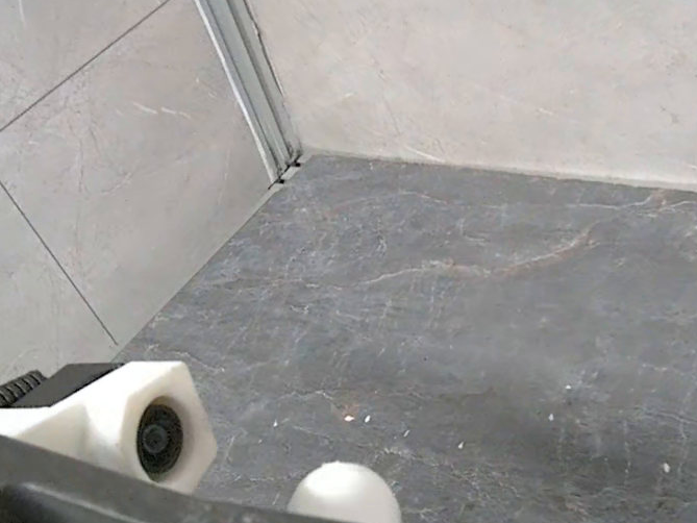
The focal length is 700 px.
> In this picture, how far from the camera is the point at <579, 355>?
0.453 metres.
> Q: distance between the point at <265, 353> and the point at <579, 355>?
0.247 metres.
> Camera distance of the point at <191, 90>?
0.774 metres.
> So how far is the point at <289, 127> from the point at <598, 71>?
0.378 metres.
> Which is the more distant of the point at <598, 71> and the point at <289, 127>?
The point at <289, 127>.
